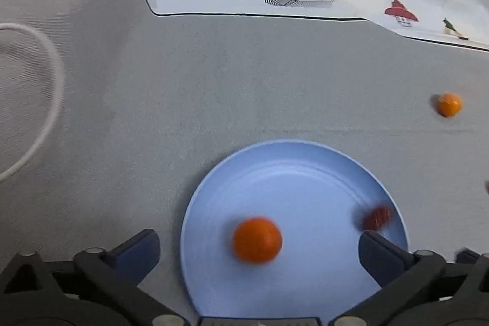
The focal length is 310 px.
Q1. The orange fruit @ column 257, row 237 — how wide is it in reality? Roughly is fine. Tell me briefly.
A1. Somewhere near 4 cm.

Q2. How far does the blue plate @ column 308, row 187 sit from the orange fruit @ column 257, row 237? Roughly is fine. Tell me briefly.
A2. Around 8 cm.

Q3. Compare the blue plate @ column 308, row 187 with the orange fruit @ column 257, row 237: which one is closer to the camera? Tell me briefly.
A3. Pretty sure it's the orange fruit.

